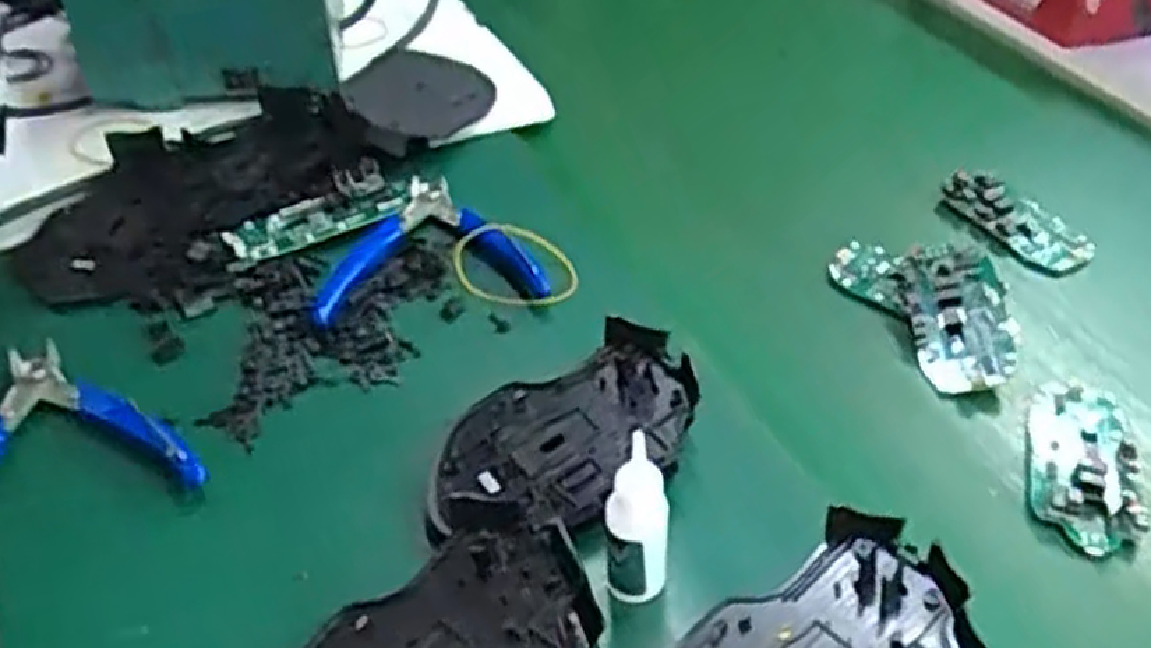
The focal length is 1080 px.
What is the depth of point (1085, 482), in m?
0.473
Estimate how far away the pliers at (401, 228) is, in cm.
55.0
